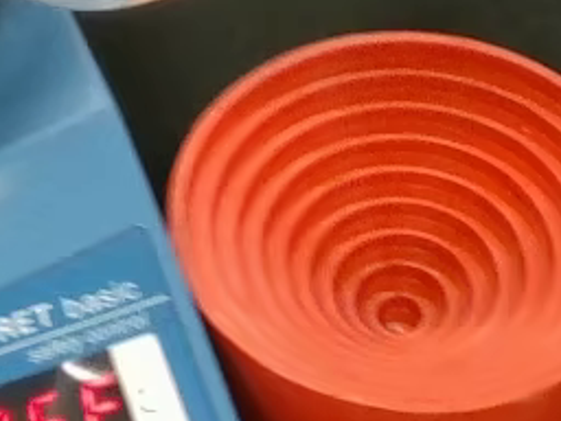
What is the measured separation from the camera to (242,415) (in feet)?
0.85

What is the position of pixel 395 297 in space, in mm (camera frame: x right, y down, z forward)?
(25, 19, 288)

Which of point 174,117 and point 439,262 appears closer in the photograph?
point 439,262

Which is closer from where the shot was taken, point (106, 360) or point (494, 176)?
point (106, 360)

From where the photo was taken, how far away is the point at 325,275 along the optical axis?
283mm

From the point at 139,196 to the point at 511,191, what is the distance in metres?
0.08

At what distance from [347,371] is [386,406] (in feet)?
0.05

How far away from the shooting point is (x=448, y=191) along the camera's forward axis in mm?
288

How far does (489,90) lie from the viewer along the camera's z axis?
283mm

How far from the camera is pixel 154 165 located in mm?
331

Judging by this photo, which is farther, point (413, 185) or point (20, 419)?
point (413, 185)

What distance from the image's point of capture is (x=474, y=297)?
278 mm

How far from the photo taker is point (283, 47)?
355 mm

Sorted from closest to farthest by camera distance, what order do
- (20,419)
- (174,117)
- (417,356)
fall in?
(20,419) < (417,356) < (174,117)

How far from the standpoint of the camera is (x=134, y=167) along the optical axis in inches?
9.96

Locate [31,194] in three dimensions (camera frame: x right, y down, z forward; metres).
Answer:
(-0.047, -0.003, 0.248)

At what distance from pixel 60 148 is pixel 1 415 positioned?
0.05 metres

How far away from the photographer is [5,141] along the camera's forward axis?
255 millimetres

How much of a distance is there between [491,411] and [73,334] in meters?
0.07

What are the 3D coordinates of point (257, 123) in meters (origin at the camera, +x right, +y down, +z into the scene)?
(-0.005, -0.018, 0.281)

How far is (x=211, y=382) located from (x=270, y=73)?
0.08 m

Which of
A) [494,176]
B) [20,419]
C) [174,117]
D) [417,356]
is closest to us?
[20,419]

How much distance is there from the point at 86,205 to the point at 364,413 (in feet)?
0.21
